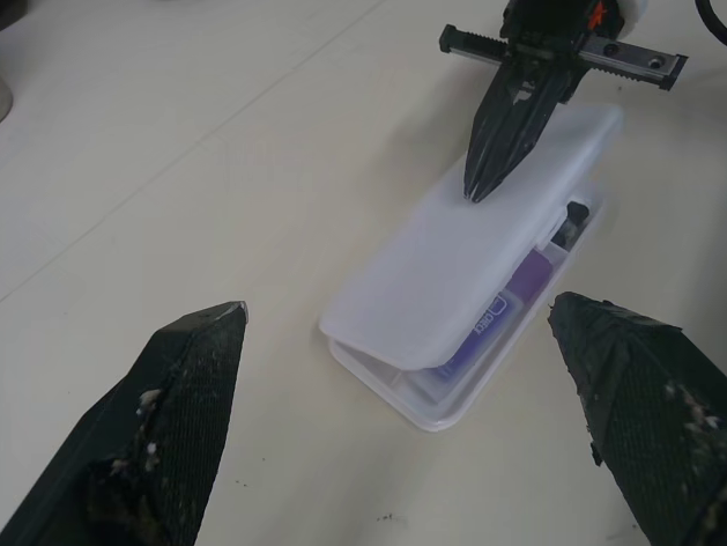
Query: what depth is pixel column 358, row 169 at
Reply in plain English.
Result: Pixel column 358, row 169 sits 31.0 centimeters from the camera.
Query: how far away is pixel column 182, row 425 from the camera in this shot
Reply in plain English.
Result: Pixel column 182, row 425 has a depth from the camera of 6.8 centimeters.
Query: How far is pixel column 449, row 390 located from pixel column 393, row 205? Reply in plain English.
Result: In the real scene, pixel column 449, row 390 and pixel column 393, row 205 are separated by 12.1 centimeters, point to point.
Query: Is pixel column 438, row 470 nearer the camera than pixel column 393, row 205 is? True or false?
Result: true
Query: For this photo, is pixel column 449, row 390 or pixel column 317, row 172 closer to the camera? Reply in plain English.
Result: Looking at pixel column 449, row 390 and pixel column 317, row 172, what sits nearer the lens is pixel column 449, row 390.
